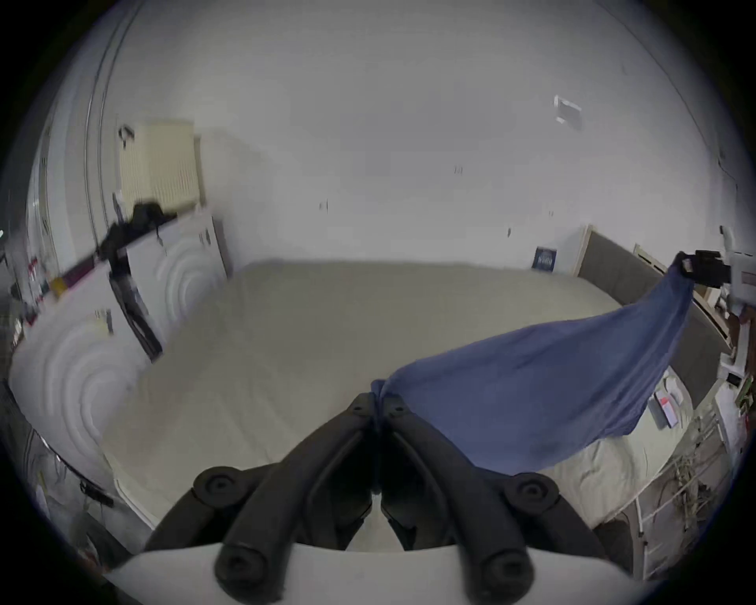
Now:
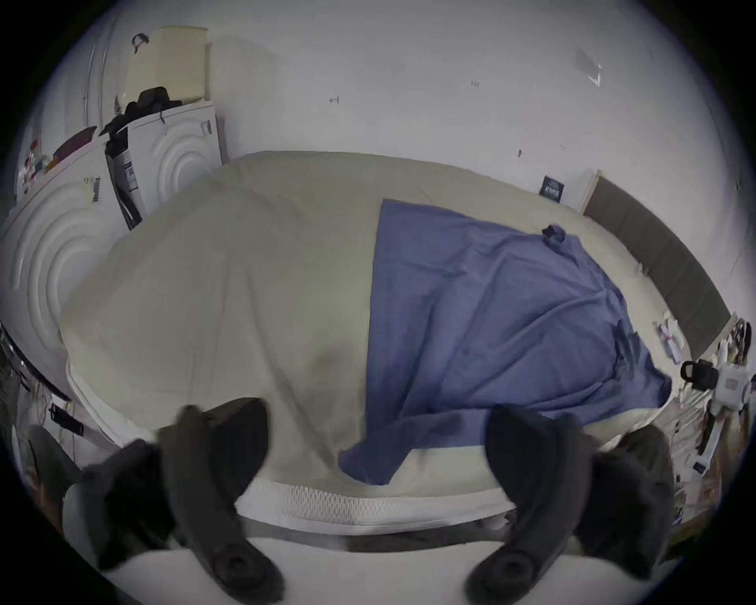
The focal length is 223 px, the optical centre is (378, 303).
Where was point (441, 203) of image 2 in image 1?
[426, 337]
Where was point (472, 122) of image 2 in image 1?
[466, 204]
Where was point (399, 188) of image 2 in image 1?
[388, 315]
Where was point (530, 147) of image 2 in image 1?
[524, 222]
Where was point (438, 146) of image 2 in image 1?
[433, 231]
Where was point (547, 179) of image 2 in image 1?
[539, 250]
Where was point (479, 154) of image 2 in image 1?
[473, 236]
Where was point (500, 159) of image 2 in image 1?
[494, 239]
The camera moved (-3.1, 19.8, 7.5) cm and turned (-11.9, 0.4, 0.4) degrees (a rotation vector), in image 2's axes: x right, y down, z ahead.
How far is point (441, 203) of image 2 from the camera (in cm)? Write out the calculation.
Same point in image 1: (426, 337)
Lens distortion: too large to triangulate
Depth ≈ 46.2 cm
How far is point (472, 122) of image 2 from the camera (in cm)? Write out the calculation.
Same point in image 1: (466, 204)
Lens distortion: too large to triangulate
Depth ≈ 79.1 cm
